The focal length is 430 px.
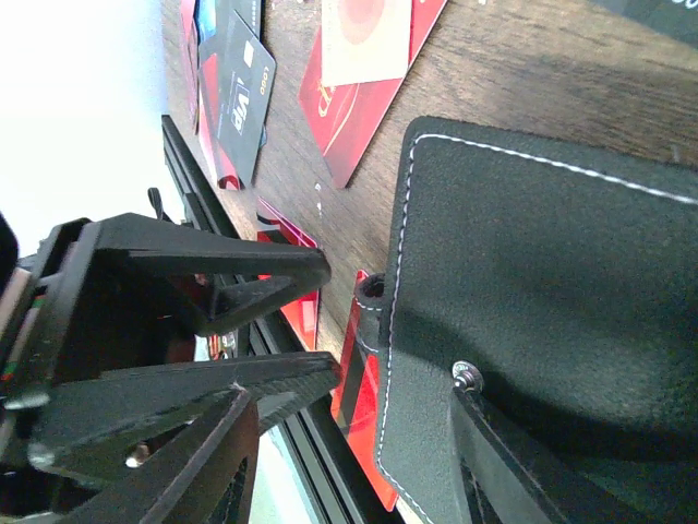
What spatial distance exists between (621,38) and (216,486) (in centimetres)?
10.5

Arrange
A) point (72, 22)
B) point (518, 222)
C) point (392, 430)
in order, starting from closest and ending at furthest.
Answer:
point (518, 222) → point (392, 430) → point (72, 22)

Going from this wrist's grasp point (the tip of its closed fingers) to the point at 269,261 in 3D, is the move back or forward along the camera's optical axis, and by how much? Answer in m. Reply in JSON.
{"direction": "forward", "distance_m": 0.056}

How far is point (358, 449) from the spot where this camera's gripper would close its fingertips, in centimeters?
10.2

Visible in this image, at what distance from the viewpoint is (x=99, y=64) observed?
51.6 cm

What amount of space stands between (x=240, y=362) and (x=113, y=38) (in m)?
0.547

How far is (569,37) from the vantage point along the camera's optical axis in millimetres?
81

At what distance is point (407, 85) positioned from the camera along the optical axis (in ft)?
0.410

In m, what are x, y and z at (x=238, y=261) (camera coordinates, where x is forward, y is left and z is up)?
(0.149, 0.038, 0.000)

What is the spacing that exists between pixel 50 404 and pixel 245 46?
193 mm

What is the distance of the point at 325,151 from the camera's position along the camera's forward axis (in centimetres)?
17.2

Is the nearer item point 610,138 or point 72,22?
point 610,138

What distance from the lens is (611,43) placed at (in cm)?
7.5

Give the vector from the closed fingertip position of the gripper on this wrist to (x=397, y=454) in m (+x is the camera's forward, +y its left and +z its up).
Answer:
(0.023, -0.013, -0.019)

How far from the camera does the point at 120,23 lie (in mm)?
501

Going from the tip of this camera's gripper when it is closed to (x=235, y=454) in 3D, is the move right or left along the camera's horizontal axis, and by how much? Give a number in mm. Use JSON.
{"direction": "left", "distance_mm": 23}

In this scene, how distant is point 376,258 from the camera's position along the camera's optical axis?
0.503 feet

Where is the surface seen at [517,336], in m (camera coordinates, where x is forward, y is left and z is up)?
(0.078, -0.031, -0.014)

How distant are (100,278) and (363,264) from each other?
3.62 inches

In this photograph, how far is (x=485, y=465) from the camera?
7.5cm

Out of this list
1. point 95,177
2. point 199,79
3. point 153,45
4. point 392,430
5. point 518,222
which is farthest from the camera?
point 95,177

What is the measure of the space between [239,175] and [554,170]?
0.771 feet

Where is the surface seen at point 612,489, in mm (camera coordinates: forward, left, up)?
(69, -44, -37)

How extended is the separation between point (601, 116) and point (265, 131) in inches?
7.32

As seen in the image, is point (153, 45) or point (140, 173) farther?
point (140, 173)

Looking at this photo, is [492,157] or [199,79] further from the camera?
[199,79]

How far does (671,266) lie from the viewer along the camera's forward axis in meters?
0.056
